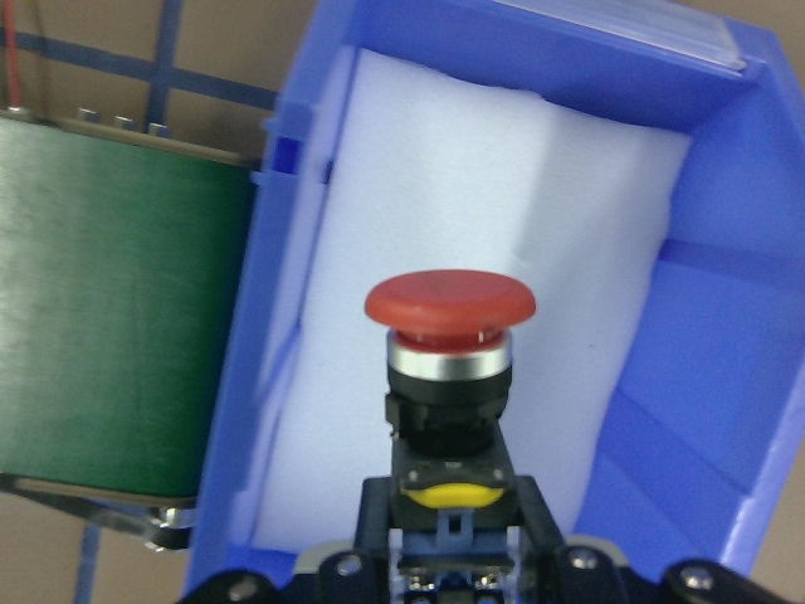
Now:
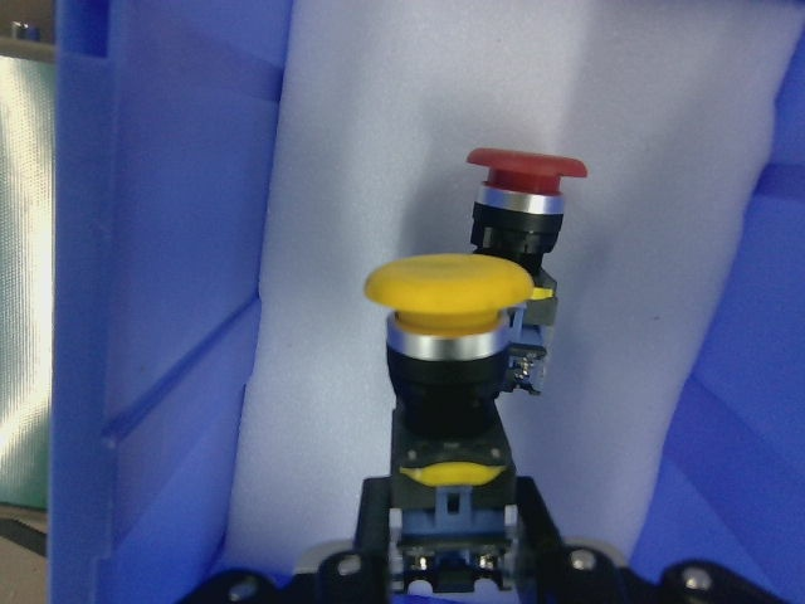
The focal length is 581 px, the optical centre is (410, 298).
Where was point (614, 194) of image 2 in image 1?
[563, 257]
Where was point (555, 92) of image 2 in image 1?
[524, 185]
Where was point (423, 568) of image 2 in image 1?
moved
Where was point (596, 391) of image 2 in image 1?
[550, 402]
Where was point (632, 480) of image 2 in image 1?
[575, 470]
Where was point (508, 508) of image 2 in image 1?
on the gripper
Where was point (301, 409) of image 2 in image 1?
[325, 416]
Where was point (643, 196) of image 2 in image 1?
[583, 259]
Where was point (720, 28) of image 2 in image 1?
[634, 148]
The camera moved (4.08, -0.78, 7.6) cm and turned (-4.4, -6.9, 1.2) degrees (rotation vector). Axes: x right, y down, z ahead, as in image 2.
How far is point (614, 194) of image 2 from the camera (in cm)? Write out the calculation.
Match in image 1: (563, 257)
Lens distortion: small
With the camera's turn undone = (563, 257) rotated by (4.4, 6.9, -1.2) degrees = (641, 205)
Shift in x = 641 − 614 = 27 px
Pixels from centre = 641 − 410 = 231 px
Depth = (focal length × move right − pixels from centre × move ahead) ÷ shift = (581 × 4.08 − 231 × 7.6) ÷ 27 = (2370.48 − 1755.6) ÷ 27 = 614.88 ÷ 27 = 22.8 cm
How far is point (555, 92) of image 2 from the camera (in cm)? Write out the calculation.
Match in image 1: (524, 185)
Lens distortion: small
With the camera's turn undone = (524, 185) rotated by (4.4, 6.9, -1.2) degrees = (599, 130)
Shift in x = 599 − 555 = 44 px
Pixels from centre = 599 − 410 = 189 px
Depth = (focal length × move right − pixels from centre × move ahead) ÷ shift = (581 × 4.08 − 189 × 7.6) ÷ 44 = (2370.48 − 1436.4) ÷ 44 = 934.08 ÷ 44 = 21.2 cm
